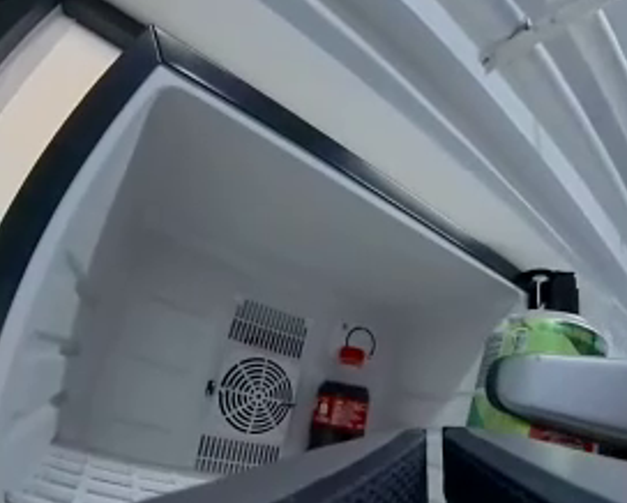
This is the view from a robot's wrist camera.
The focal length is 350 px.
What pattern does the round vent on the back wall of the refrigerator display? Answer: The round vent displays a pattern of concentric rings of slots divided by spokes.
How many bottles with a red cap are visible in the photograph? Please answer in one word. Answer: One
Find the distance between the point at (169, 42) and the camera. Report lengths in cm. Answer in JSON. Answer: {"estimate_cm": 19.4}
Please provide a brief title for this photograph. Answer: Inside a Small Refrigerator
